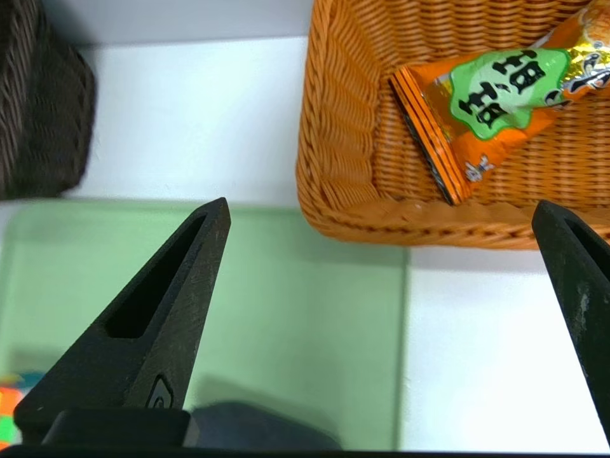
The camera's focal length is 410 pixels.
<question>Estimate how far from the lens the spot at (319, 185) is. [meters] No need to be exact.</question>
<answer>0.26 m</answer>
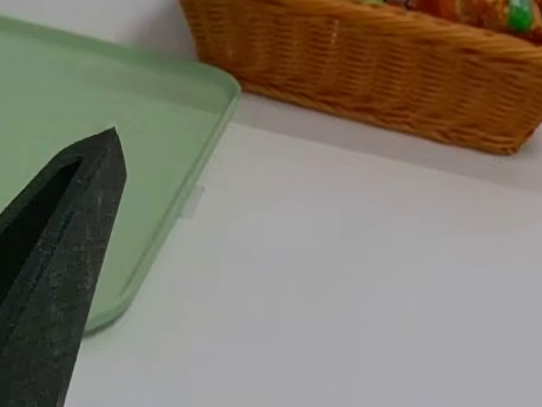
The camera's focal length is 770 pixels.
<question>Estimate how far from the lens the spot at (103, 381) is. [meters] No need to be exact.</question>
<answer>0.28 m</answer>
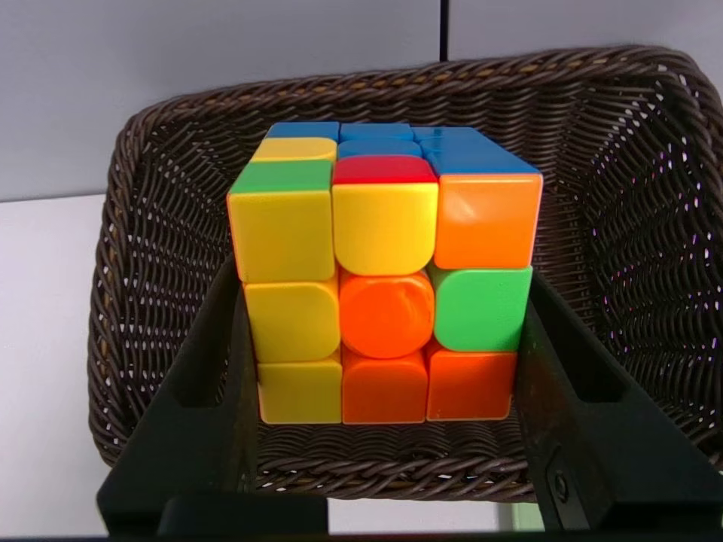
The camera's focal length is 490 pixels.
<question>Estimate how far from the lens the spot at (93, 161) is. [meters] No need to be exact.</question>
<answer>0.34 m</answer>
